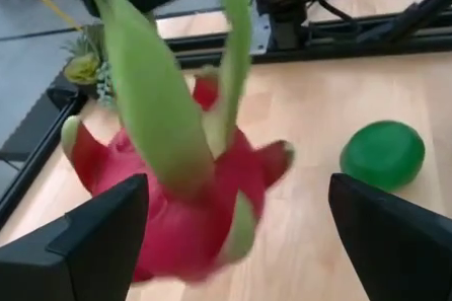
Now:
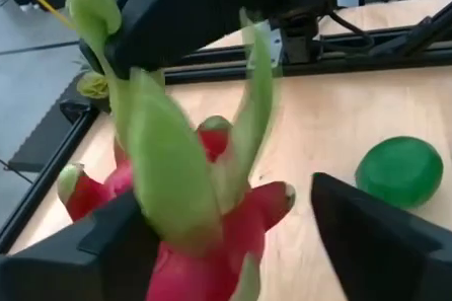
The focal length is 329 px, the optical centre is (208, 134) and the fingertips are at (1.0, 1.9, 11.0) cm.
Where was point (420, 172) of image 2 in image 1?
[402, 155]
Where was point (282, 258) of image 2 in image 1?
[267, 241]
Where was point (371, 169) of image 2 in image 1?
[355, 153]
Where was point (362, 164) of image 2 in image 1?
[346, 148]
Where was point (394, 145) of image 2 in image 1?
[378, 129]
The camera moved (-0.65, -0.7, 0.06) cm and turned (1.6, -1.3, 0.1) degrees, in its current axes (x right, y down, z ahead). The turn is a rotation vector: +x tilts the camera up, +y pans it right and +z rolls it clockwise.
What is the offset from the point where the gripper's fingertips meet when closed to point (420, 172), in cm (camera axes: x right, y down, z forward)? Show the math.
In image 1: (402, 155)
Lens distortion: small
Without the rotation = (402, 155) rotated by (-1.6, 1.3, -0.1) degrees = (413, 164)
Shift in y = 164 - 172 = -8 px, too small to triangulate
Depth ~ 29.2 cm
Right of the camera ~ 19.0 cm
Down from the camera ~ 3.4 cm
Offset = (right, down, depth) - fingertips = (19.0, 3.4, 29.2) - (1.0, 1.9, 11.0) = (18.0, 1.5, 18.2) cm
Is that point where the fingertips would close? no
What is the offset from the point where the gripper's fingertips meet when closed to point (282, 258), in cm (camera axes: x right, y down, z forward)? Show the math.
In image 1: (267, 241)
Lens distortion: small
Without the rotation = (267, 241) rotated by (-1.6, 1.3, -0.1) degrees = (276, 252)
Shift in x = 276 - 282 = -6 px, too small to triangulate
Depth ~ 32.9 cm
Right of the camera = (x - centre x) * depth / focal length = (282 - 208) * 32.9 / 329 = 7.4 cm
Down from the camera = (y - centre y) * depth / focal length = (258 - 134) * 32.9 / 329 = 12.4 cm
Offset = (right, down, depth) - fingertips = (7.4, 12.4, 32.9) - (1.0, 1.9, 11.0) = (6.4, 10.5, 21.9) cm
Is that point where the fingertips would close? no
